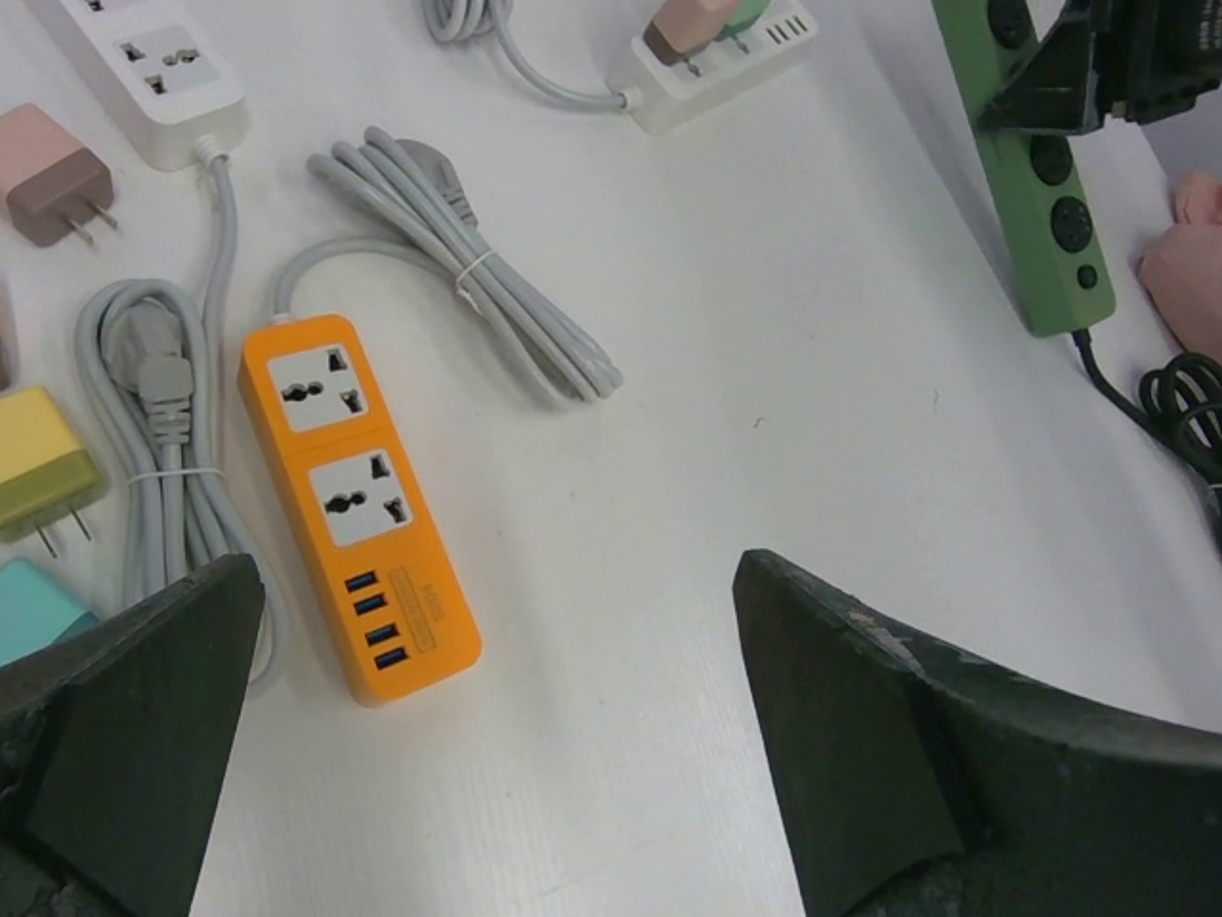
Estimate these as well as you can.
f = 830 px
farther object (the long green power strip at (1064, 285) | the orange power strip at (401, 621)):
the long green power strip
the orange power strip at (401, 621) aperture needed:
5.1 cm
the orange power strip at (401, 621) maximum length:
15.7 cm
